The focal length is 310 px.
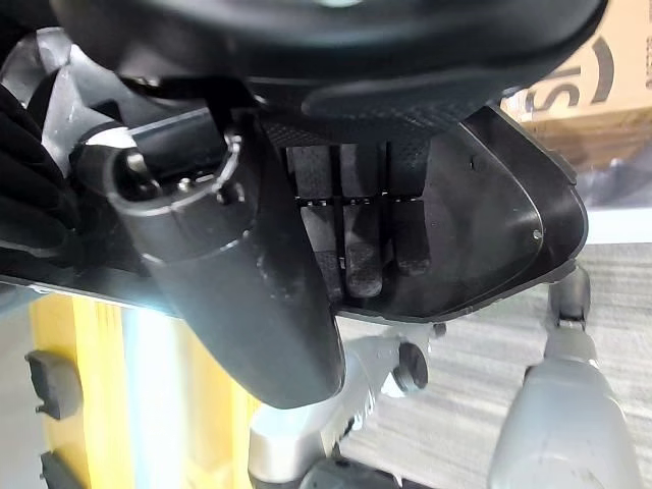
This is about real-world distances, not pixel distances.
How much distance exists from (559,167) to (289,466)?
33.4 centimetres

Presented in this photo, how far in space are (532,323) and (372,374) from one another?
42.1 centimetres

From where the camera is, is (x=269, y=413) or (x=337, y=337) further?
(x=269, y=413)

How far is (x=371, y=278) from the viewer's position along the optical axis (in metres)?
0.125

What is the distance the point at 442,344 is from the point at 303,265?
2.590ft

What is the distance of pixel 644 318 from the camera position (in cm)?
55.4

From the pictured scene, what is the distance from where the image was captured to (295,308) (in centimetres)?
6.7

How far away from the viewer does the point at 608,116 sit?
27.5 cm

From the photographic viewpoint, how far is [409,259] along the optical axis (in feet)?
0.408

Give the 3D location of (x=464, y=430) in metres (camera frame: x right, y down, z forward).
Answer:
(0.340, 0.434, 0.745)

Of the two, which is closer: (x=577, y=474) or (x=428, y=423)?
(x=577, y=474)

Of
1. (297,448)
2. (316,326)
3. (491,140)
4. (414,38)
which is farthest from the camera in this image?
(297,448)

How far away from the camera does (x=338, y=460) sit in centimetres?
30.8

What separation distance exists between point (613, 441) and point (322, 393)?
270 millimetres

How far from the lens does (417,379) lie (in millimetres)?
583

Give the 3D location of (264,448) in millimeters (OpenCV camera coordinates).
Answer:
(-60, 196, 306)

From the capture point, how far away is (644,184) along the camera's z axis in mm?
307

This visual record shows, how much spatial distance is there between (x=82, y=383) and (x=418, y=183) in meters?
0.869

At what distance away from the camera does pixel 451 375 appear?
75.4cm

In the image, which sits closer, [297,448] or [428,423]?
[297,448]

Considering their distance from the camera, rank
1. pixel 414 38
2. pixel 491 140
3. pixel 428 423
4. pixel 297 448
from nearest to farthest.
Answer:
pixel 414 38, pixel 491 140, pixel 297 448, pixel 428 423

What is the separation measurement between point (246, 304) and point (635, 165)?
453mm

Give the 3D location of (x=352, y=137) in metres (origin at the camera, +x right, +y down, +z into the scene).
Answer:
(0.007, -0.029, 0.075)
